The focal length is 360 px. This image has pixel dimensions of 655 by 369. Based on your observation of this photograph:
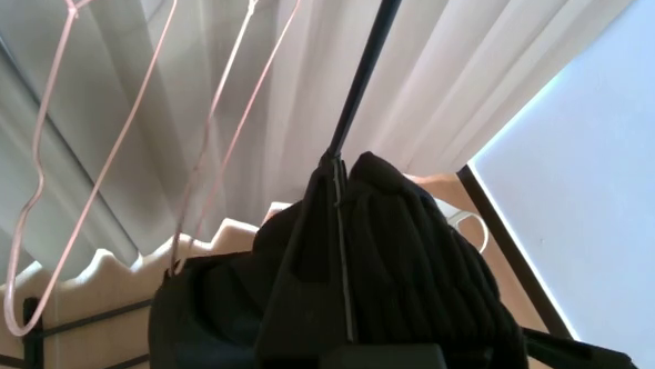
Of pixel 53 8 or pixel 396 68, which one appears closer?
pixel 53 8

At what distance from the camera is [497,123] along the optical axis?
4.762ft

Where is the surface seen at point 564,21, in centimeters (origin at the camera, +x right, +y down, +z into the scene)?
(66.1, -45.4, 101.5)

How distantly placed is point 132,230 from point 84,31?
26.05 inches

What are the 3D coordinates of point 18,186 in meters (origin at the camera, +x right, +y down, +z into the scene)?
(-0.678, 0.004, 0.783)

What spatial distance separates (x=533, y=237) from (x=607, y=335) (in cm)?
40.2

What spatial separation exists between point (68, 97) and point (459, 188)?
1576mm

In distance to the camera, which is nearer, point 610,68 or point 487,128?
point 610,68

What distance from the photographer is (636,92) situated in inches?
41.20

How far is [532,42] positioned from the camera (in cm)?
104.5

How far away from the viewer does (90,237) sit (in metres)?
1.099

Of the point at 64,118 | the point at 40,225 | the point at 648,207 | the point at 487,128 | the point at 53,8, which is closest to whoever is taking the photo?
the point at 53,8

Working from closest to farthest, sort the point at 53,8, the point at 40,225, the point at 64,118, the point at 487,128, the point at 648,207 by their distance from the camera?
the point at 53,8
the point at 64,118
the point at 40,225
the point at 648,207
the point at 487,128

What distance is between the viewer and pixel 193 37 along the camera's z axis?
655 mm

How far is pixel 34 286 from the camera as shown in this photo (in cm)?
114.0

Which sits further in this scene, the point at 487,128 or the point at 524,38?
the point at 487,128

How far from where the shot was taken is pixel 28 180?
793 mm

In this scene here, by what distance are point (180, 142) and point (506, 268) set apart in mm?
1420

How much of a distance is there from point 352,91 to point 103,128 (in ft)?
1.773

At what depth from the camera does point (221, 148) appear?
100.5 centimetres

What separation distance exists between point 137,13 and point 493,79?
101.0 centimetres

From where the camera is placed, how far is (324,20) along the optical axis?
76.1 cm

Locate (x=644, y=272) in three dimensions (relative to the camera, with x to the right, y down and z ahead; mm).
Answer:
(982, 274, 1121)
